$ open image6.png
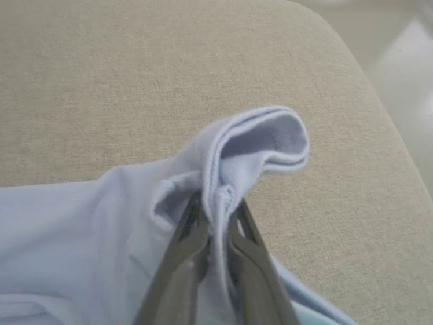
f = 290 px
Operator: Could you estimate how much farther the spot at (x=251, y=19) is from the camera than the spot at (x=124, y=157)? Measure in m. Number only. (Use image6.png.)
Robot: 0.132
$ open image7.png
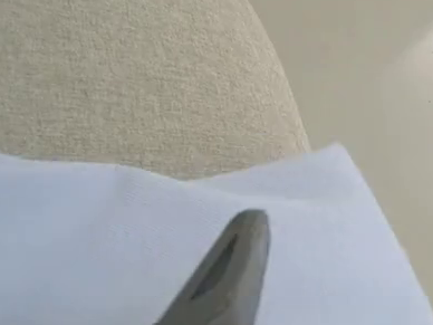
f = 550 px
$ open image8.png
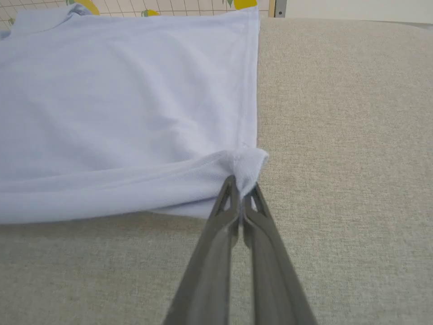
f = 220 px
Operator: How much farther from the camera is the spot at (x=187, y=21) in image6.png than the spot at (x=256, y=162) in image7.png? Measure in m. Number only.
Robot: 0.045
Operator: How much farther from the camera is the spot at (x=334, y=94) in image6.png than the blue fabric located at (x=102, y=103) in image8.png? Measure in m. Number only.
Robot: 0.077
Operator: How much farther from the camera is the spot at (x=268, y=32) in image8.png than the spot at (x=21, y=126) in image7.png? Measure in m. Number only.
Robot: 0.078
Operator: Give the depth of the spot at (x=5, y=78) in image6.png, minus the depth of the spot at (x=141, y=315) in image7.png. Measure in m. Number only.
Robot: 0.043
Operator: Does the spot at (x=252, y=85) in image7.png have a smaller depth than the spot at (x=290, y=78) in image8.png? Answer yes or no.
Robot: no
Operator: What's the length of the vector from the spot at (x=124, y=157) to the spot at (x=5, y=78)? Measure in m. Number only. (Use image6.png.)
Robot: 0.131
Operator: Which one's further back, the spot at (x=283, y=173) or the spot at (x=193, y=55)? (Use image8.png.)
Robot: spot at (x=193, y=55)
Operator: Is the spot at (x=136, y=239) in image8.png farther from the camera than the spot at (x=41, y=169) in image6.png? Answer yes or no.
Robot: no
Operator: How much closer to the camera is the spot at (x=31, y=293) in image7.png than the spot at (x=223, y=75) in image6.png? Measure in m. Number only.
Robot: 0.097
